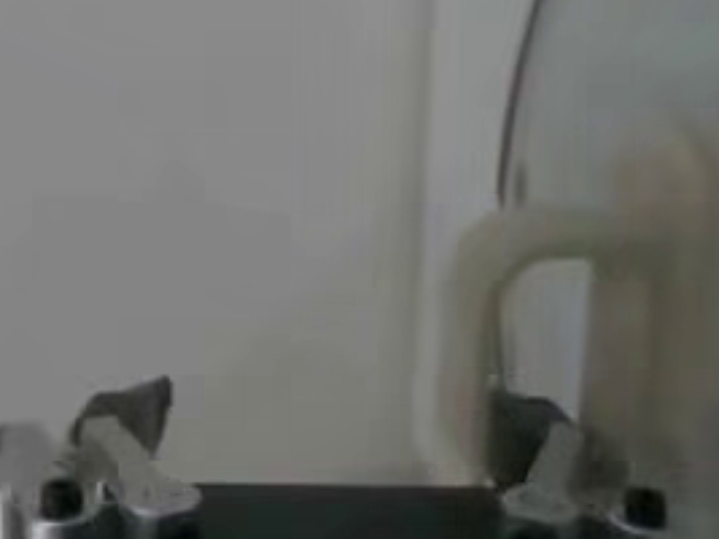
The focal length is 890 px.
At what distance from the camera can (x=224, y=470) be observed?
18.57 inches

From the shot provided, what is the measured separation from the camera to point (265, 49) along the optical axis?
0.39 meters

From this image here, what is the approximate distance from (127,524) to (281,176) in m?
0.27

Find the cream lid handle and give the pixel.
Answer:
(604, 311)

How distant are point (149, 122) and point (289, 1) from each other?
0.271 ft

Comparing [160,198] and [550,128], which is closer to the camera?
[550,128]

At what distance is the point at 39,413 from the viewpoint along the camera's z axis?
43.7 cm

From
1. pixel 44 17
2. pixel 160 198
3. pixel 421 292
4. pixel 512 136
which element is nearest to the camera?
pixel 512 136

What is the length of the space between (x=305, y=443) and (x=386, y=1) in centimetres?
23.0

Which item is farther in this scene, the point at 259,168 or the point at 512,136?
the point at 259,168

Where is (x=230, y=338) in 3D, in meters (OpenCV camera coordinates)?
(-0.065, 0.033, 0.441)

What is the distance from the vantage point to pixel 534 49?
269mm

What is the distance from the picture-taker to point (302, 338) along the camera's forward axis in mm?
448

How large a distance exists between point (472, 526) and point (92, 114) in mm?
282

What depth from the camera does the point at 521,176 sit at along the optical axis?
28.8 cm

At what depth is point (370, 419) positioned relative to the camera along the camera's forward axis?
47.5 cm

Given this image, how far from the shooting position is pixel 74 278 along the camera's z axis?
1.353 feet

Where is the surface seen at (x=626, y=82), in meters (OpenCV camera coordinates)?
(0.065, -0.046, 0.217)
